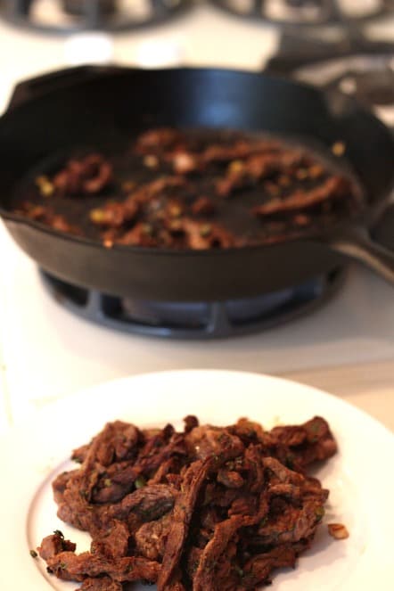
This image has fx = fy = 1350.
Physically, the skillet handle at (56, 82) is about 0.100 m in length.
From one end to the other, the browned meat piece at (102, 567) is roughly 0.062 m.
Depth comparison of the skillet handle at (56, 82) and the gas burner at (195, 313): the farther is the skillet handle.
